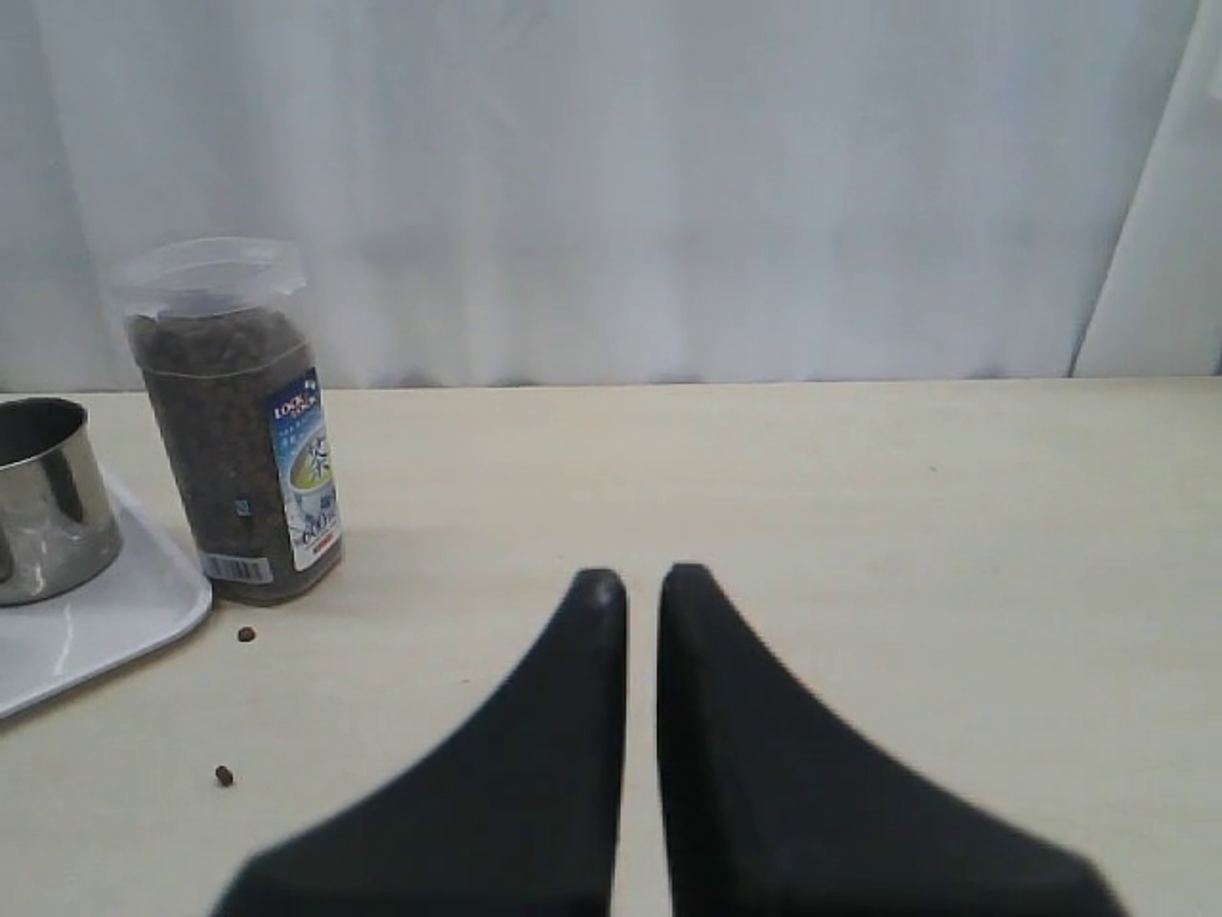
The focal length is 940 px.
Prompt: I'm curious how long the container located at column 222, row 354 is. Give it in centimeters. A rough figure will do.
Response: Approximately 18cm.

